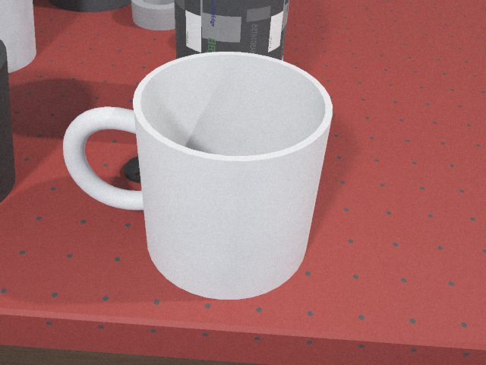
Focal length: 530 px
Of the two, the mug at x=217, y=198 and pixel x=163, y=73, which is closest to the camera?
Answer: The mug at x=217, y=198.
What's the distance from my viewpoint to pixel x=13, y=4?
Answer: 0.362 m.
camera to pixel x=169, y=289 distance pls
Answer: 0.251 m.
depth check: pixel x=263, y=201 vs pixel x=49, y=299, which is farther
Answer: Pixel x=49, y=299.
Find the depth of pixel x=193, y=274.
Answer: 0.240 m.
Find the distance between pixel x=174, y=68 and the camera.
Answer: 0.246 m.
